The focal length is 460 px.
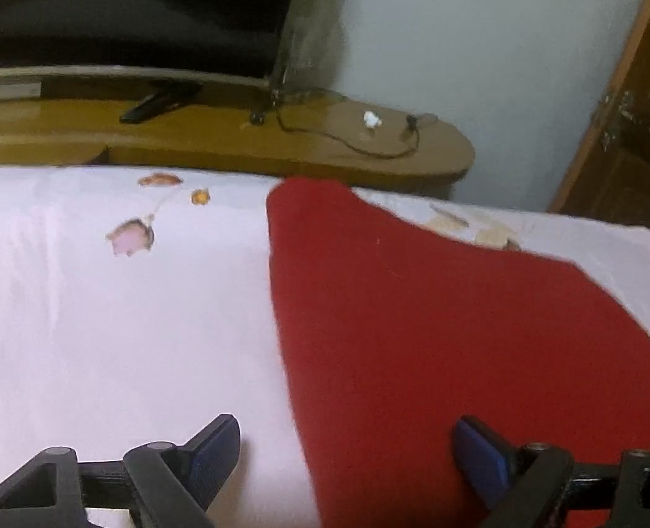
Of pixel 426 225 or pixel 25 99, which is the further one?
pixel 25 99

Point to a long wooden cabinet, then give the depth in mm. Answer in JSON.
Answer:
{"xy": [223, 139], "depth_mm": 674}

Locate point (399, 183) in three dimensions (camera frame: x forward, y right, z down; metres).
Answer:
(0.738, 0.118, -0.130)

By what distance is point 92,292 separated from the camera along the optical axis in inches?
9.24

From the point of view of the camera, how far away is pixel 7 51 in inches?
22.85

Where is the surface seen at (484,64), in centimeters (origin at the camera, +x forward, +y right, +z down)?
(107.3, 39.9, -51.9)

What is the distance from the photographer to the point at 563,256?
1.489ft

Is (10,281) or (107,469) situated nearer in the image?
(107,469)

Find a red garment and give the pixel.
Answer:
(428, 337)

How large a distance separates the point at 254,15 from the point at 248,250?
54.4cm

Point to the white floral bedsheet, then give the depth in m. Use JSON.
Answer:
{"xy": [38, 318], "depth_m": 0.209}

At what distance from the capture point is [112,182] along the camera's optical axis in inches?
13.10

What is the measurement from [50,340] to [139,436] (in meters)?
0.07

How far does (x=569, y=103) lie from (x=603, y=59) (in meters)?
0.18

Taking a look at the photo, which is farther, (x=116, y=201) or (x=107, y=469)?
(x=116, y=201)

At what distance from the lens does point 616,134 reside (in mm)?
1108

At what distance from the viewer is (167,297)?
0.816ft

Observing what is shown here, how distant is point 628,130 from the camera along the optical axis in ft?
3.61

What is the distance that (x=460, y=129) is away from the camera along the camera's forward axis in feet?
3.86

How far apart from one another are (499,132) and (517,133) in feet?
0.21
